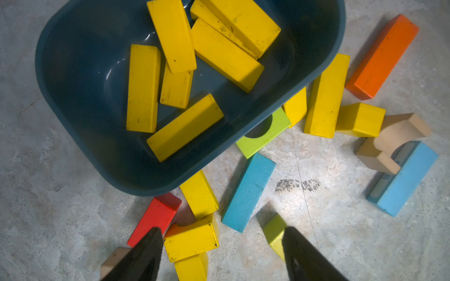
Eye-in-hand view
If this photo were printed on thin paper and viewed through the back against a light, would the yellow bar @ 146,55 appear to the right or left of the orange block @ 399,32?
right
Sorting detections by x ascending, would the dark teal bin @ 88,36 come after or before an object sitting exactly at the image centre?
before
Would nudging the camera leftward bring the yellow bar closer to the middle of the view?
yes
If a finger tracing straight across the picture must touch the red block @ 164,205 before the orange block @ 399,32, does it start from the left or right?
left
